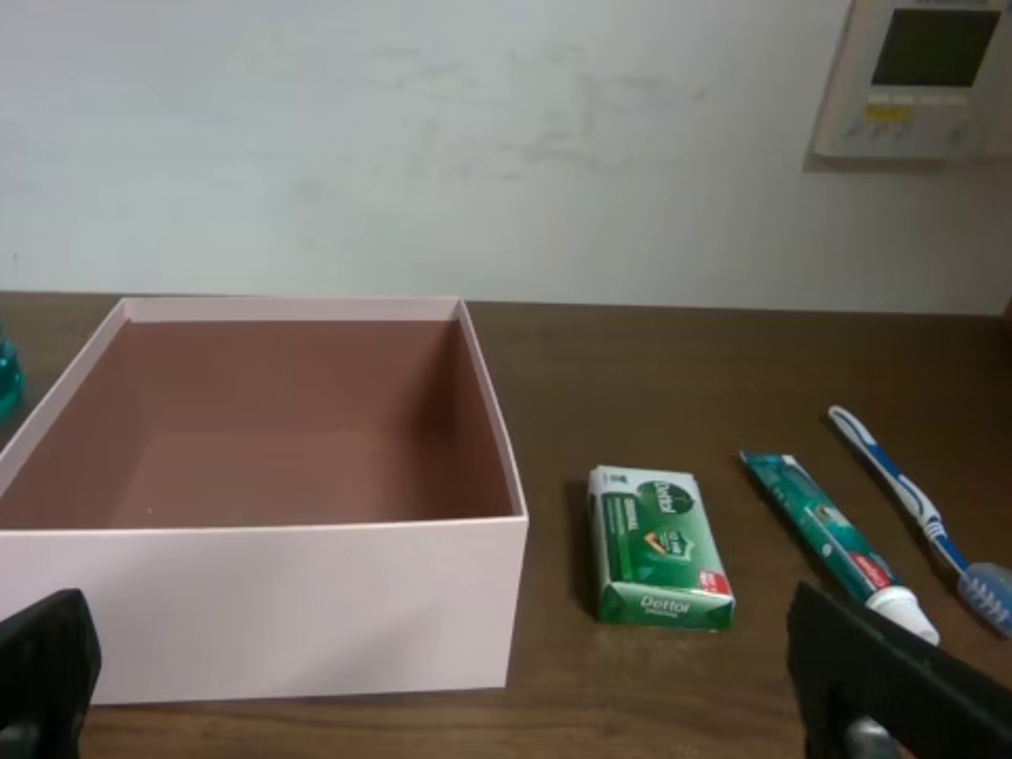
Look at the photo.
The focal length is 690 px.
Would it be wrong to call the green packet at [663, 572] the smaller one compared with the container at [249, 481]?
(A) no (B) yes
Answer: A
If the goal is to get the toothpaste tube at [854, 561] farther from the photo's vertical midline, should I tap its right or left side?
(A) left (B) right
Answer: A
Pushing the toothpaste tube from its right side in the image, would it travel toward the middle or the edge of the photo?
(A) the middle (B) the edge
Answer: A
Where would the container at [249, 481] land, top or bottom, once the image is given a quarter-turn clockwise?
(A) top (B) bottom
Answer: A
